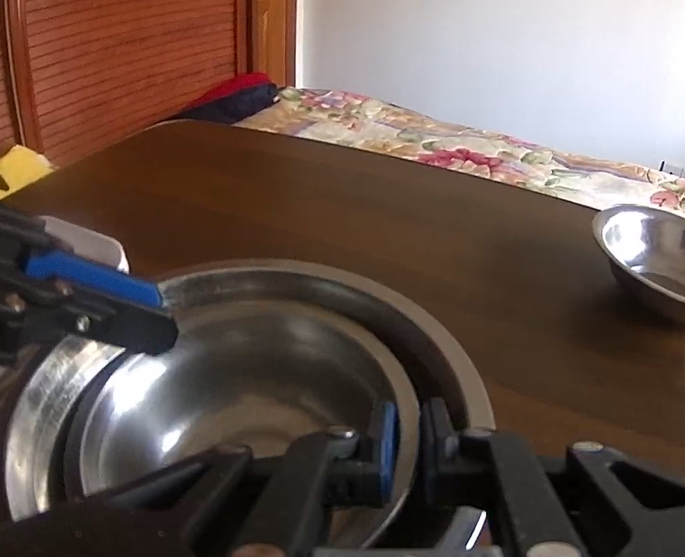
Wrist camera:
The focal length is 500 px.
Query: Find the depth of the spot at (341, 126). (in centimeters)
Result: 133.2 centimeters
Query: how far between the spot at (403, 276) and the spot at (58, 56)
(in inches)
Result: 38.4 inches
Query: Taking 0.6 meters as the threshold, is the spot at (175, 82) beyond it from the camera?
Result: Yep
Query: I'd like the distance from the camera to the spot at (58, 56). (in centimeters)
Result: 87.4 centimeters
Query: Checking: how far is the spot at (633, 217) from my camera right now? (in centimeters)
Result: 31.8 centimeters
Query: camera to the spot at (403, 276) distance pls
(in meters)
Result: 0.321 meters
